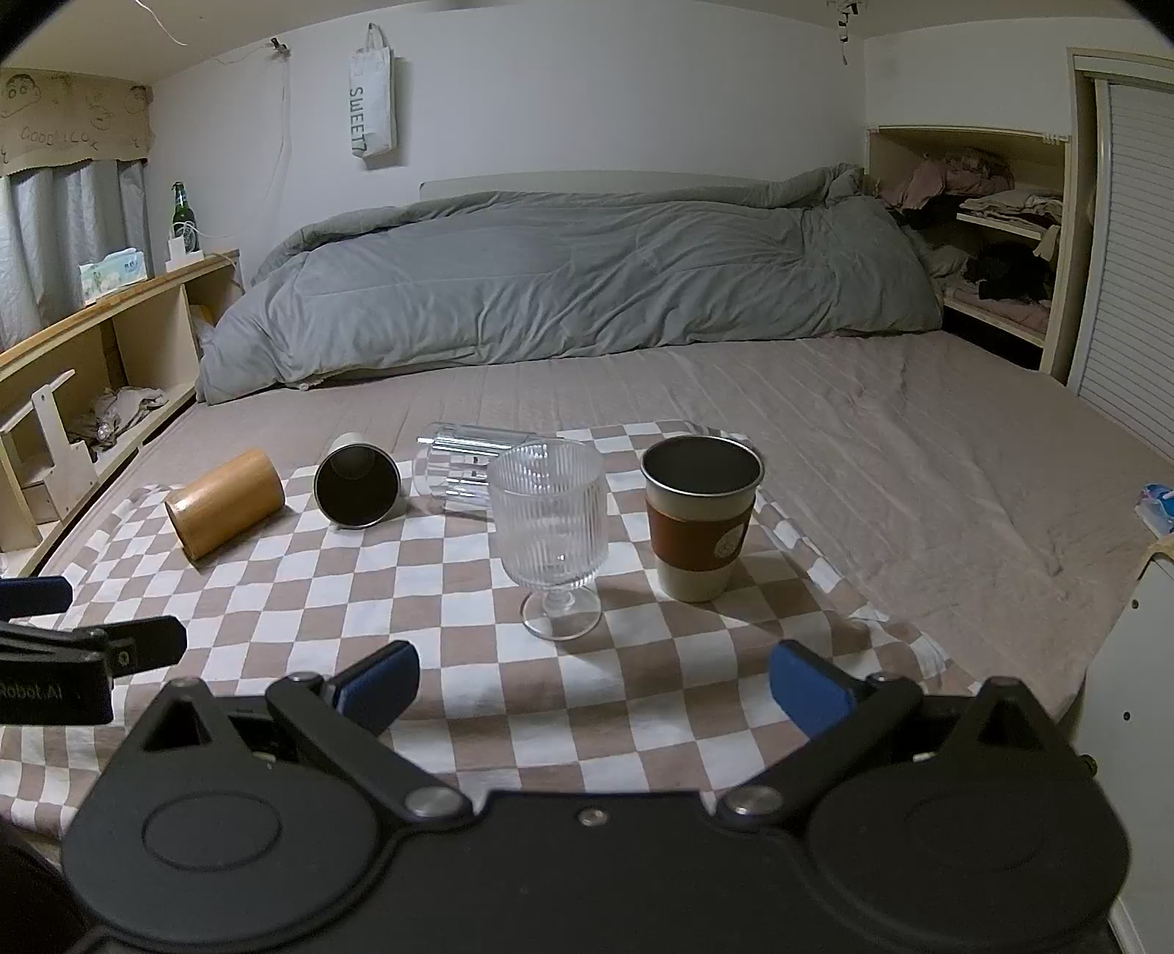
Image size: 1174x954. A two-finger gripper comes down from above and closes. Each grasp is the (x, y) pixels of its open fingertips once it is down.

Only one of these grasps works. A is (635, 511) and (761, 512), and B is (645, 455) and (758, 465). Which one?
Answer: A

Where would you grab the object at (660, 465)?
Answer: [[635, 502], [762, 514]]

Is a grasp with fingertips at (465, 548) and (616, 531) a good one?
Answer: No

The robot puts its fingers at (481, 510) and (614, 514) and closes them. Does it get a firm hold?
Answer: Yes

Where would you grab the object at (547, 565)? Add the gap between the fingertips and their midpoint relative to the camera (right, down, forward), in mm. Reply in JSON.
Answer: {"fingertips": [[479, 514], [618, 502]], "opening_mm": 90, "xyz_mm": [-32, 0, 353]}

